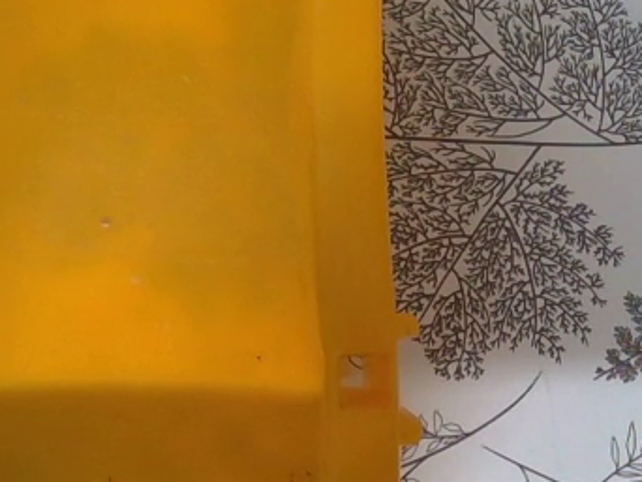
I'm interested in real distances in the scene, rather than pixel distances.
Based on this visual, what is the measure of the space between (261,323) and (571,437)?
0.078 meters

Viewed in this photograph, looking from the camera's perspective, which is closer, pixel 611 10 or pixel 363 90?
pixel 363 90

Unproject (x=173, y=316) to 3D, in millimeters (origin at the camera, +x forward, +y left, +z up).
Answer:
(173, 33, -18)

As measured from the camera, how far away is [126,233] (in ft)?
0.577

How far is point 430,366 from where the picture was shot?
170 mm

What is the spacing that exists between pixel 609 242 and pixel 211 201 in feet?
0.313

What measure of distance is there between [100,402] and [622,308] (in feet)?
0.407

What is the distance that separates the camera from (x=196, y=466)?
0.167 metres

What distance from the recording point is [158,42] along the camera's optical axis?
0.183 meters

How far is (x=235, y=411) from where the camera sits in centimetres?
16.8

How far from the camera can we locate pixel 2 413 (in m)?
0.170

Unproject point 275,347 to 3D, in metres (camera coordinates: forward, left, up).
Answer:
(0.170, 0.010, -0.025)

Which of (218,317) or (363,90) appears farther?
(218,317)

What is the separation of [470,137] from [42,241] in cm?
10.3

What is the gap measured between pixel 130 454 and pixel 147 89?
8.5 cm

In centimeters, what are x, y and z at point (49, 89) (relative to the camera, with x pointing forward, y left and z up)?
(18.2, 6.2, 3.5)

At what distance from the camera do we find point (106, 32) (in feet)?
0.603

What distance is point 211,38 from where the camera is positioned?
0.183 meters

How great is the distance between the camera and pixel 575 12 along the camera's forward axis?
0.182 meters

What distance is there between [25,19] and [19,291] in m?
0.064
